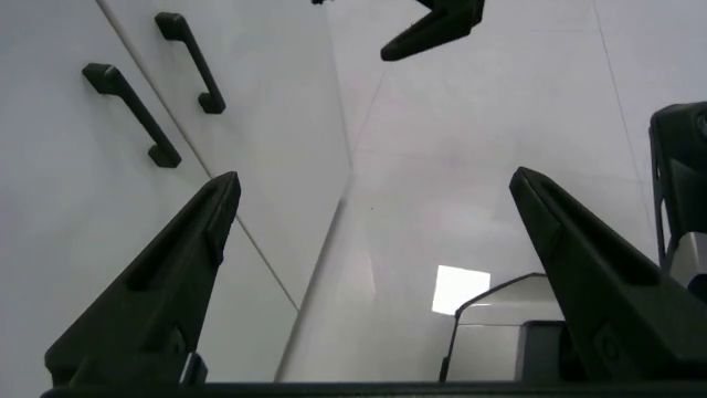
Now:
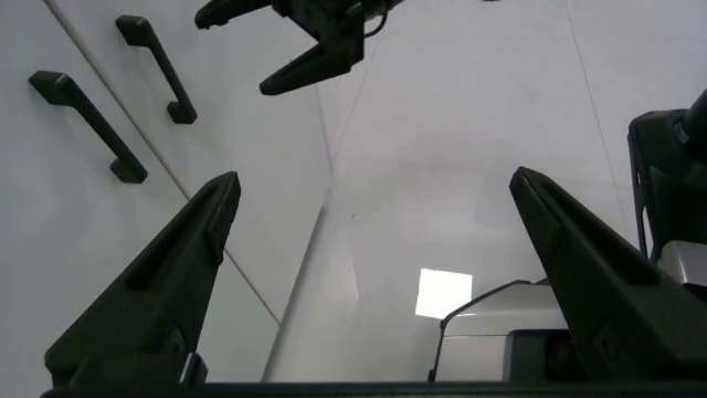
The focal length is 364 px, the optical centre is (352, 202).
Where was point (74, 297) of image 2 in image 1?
[115, 271]
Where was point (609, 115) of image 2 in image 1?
[633, 111]
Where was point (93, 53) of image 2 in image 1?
[135, 47]
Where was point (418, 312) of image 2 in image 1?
[434, 309]
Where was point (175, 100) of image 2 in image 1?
[206, 91]
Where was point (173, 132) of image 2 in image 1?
[204, 121]
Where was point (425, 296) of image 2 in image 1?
[441, 293]
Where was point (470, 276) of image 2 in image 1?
[488, 274]
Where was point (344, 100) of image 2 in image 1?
[363, 95]
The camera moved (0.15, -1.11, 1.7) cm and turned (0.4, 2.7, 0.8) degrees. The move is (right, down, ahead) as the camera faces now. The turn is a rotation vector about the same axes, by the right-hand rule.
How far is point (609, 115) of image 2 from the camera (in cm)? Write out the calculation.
Match in image 1: (633, 111)
Lens distortion: small
Corrected for the turn = (633, 111) rotated by (-0.4, -2.7, -0.8) degrees = (605, 113)
Parallax in x = 605 - 609 = -4 px, too small to triangulate
Estimated depth: about 110.9 cm
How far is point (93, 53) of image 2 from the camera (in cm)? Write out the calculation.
Match in image 1: (135, 47)
Lens distortion: small
Corrected for the turn = (135, 47) rotated by (-0.4, -2.7, -0.8) degrees = (110, 49)
Parallax in x = 110 - 93 = 17 px
Pixels from centre = 110 - 352 = -242 px
Depth = (focal length * move right - pixels from centre * move ahead) / parallax = (364 * 0.15 - (-242) * 1.7) / 17 = (54.6 - (-411.4)) / 17 = 466 / 17 = 27.4 cm
